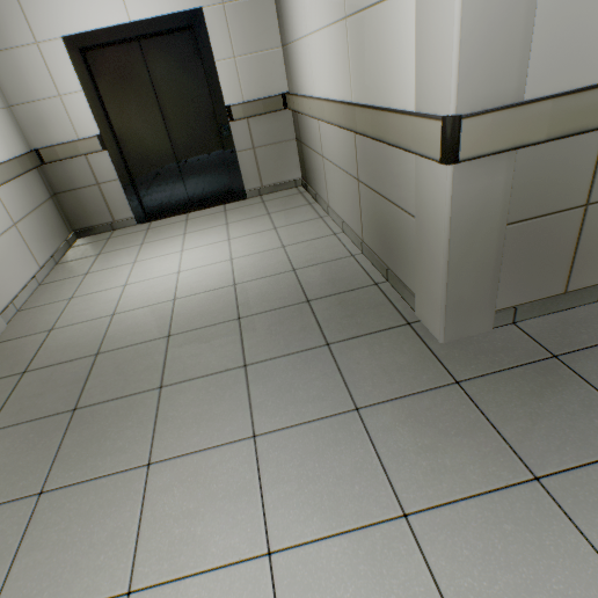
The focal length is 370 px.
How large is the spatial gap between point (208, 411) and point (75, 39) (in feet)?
13.7

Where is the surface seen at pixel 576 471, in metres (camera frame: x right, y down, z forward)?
(1.00, 0.62, 1.43)

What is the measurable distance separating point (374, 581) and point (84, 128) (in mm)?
4925

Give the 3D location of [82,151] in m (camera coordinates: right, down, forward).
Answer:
(-2.56, -1.75, 4.19)

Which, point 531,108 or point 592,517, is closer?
point 592,517

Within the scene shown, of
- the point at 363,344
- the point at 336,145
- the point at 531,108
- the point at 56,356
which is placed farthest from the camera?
the point at 336,145

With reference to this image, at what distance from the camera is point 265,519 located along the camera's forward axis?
143 cm

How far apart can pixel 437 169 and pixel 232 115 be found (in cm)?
346

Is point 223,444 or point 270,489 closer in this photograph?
point 270,489

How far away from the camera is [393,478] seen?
4.91ft

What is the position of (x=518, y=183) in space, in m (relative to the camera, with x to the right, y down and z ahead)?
(0.97, -0.52, 1.71)

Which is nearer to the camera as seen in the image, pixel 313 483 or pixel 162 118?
pixel 313 483

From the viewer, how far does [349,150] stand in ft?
9.19

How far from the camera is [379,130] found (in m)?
2.06

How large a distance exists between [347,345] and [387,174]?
41.4 inches

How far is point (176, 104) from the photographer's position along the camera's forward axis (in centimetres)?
431

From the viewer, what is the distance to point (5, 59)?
144 inches

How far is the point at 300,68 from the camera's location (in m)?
3.58

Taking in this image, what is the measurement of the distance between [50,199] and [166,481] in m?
4.11

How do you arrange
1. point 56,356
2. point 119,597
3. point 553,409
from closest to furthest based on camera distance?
1. point 119,597
2. point 553,409
3. point 56,356

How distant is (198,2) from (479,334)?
426 centimetres

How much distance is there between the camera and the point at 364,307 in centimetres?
246

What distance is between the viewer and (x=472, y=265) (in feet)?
6.07
